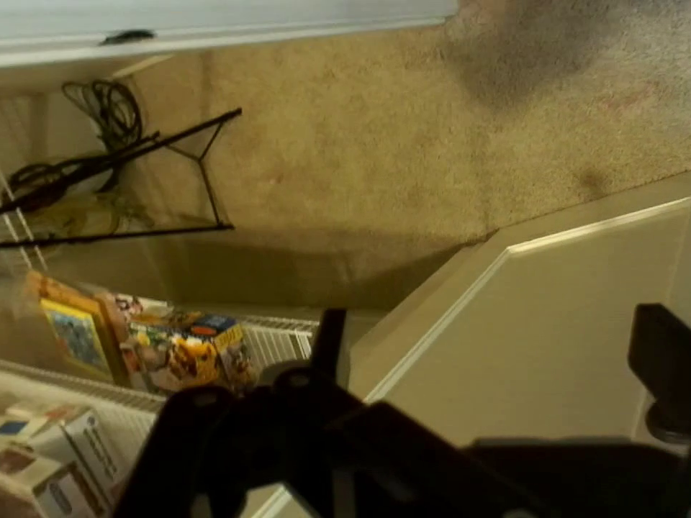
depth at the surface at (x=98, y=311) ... 155.7 cm
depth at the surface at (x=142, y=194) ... 250.0 cm
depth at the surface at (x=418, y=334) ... 94.4 cm
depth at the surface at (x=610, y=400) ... 52.5 cm
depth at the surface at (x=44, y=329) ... 185.6 cm
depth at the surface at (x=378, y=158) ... 165.2 cm
